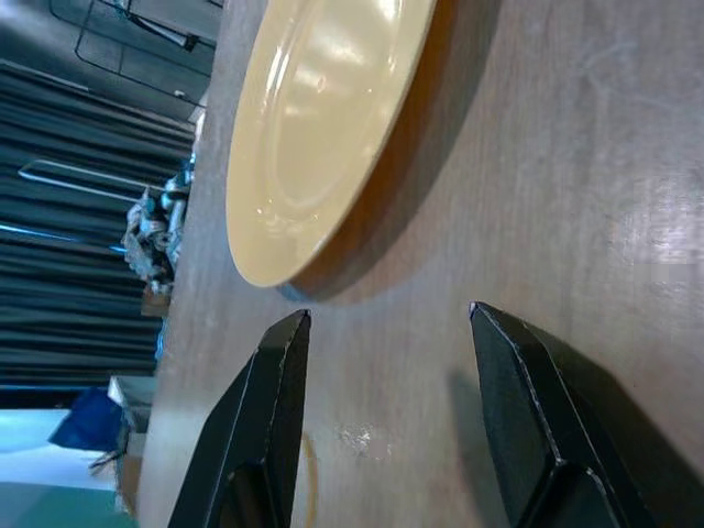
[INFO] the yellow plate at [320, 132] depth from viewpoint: 21.4 cm
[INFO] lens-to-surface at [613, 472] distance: 6.2 cm
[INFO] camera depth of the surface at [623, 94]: 9.1 cm
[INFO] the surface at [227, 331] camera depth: 30.4 cm
